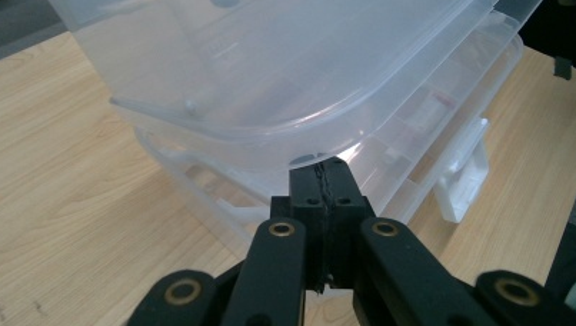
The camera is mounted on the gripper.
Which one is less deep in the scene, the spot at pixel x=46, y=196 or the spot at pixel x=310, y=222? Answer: The spot at pixel x=310, y=222
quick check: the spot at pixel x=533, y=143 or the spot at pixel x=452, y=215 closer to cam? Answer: The spot at pixel x=452, y=215
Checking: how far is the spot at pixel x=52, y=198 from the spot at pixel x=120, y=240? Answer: 8.2 centimeters
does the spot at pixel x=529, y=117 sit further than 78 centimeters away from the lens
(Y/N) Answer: N
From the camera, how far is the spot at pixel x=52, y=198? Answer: 28.0 centimeters
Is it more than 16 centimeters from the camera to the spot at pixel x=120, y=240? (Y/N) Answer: Y
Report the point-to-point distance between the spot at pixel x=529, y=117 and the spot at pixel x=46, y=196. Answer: 53.1 centimeters
